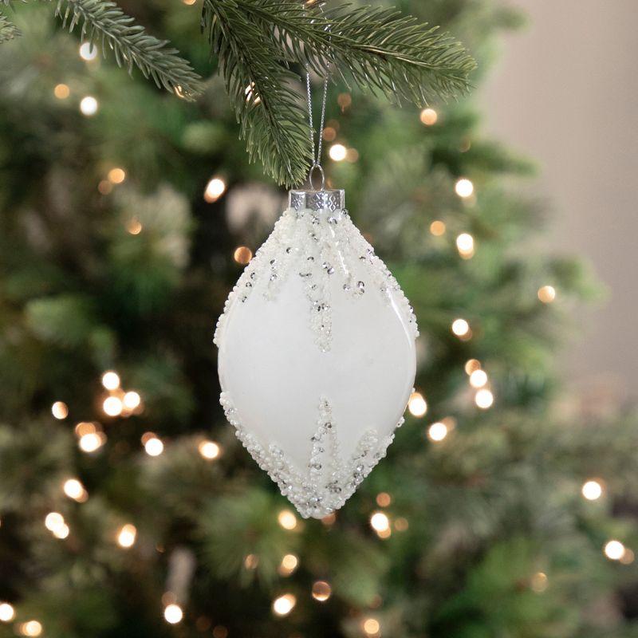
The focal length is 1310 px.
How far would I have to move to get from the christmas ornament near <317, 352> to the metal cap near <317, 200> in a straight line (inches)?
about 2.5in

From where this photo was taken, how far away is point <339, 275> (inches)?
about 21.0in

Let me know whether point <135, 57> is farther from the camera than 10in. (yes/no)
yes

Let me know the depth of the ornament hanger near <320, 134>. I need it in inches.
about 20.4in

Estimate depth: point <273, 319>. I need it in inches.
about 21.0in

